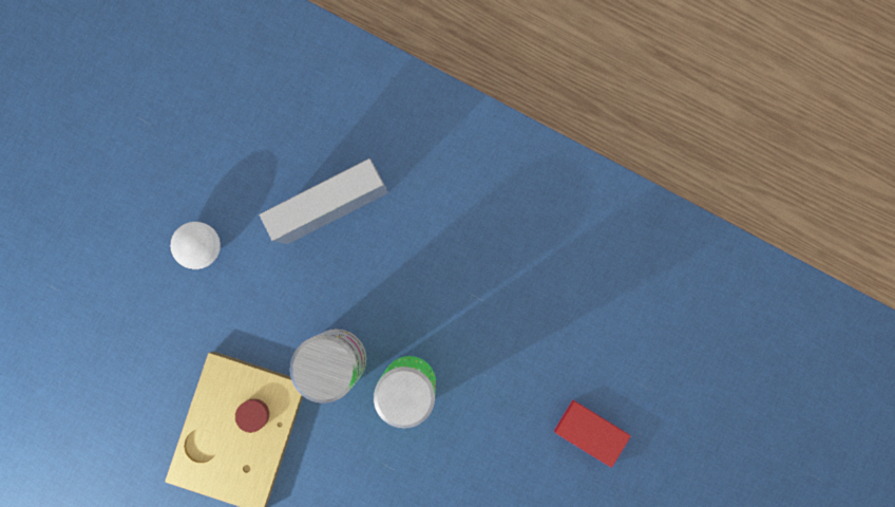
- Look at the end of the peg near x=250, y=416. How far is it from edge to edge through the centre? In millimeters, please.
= 38
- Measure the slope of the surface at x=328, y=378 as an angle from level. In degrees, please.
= 0
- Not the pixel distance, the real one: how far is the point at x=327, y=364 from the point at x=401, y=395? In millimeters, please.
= 88
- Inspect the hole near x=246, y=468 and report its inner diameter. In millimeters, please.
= 10
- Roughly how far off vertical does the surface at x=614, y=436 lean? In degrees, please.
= 90
